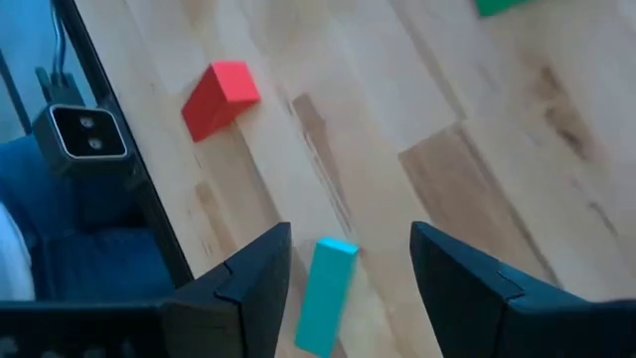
(1) After a quarter turn clockwise of the image, which of the red block at [224, 94] or the teal block at [336, 253] lies closer to the right edge?
Solution: the red block
(2) If a laser pointer held at the teal block at [336, 253] put its dot on the red block at [224, 94], in which direction across the image was it shining, left or right?
Solution: left
